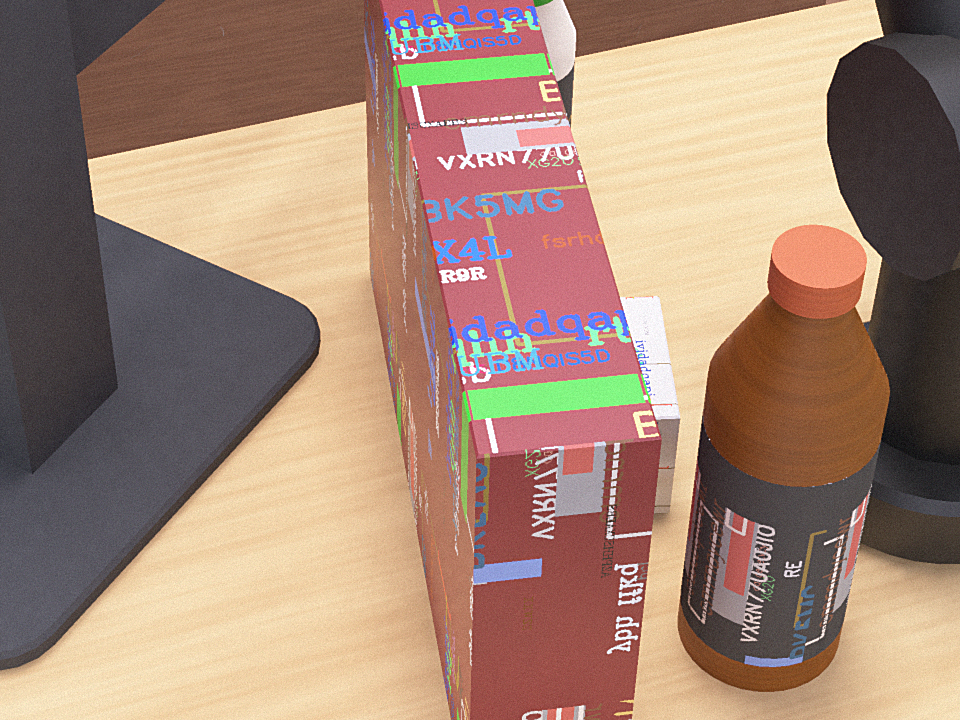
- the bottle located at (784,471) range from camera: 745mm
- measured distance the bottle located at (784,471) to point (634,432): 95mm
- point (634,432) depth value: 669mm
- point (370,265) depth beyond point (461,619): 229mm
- camera-to-point (718,561) distance: 791mm
- measured depth of point (17,586): 844mm
